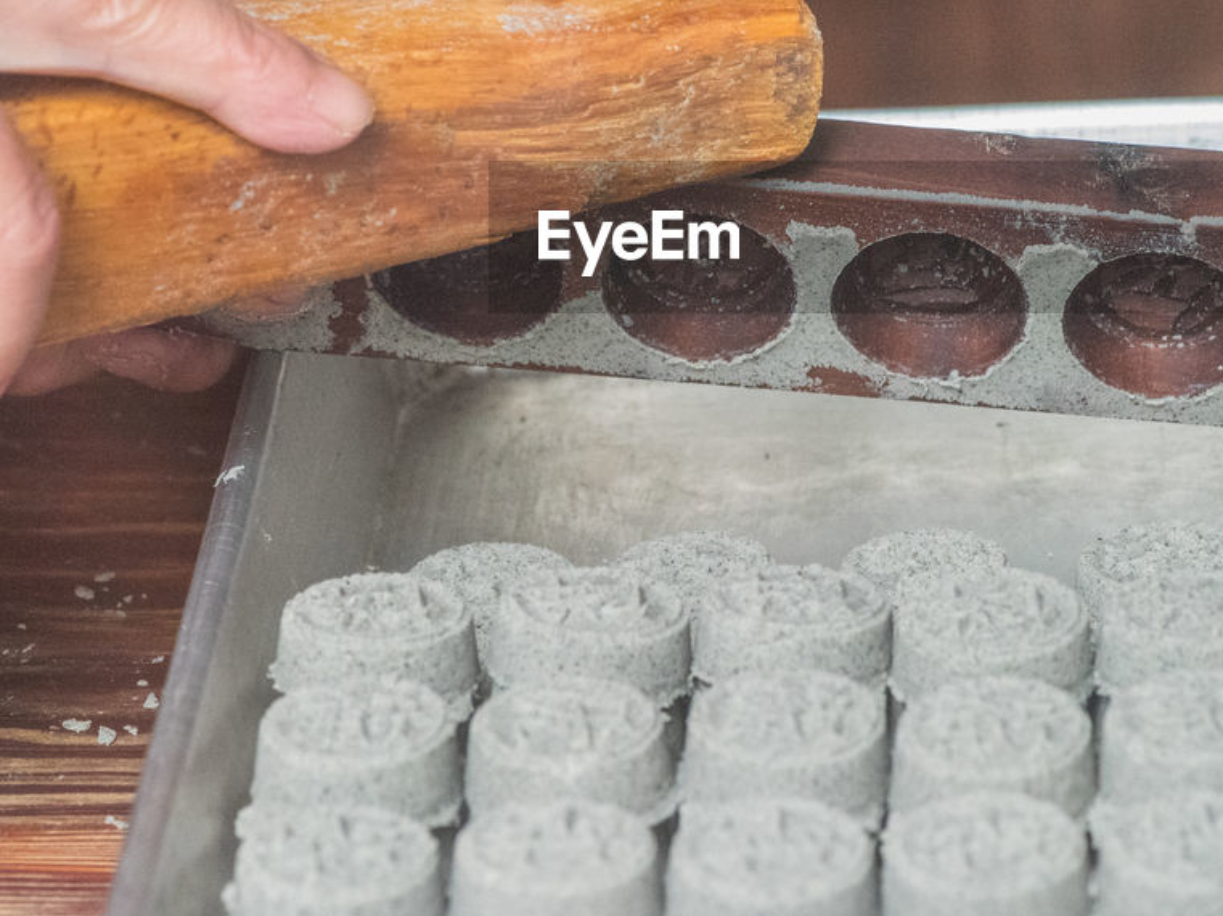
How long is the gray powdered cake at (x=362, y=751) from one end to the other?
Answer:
About 1.2 inches, I think.
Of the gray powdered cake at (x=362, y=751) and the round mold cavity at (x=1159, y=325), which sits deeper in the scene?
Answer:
The round mold cavity is deeper.
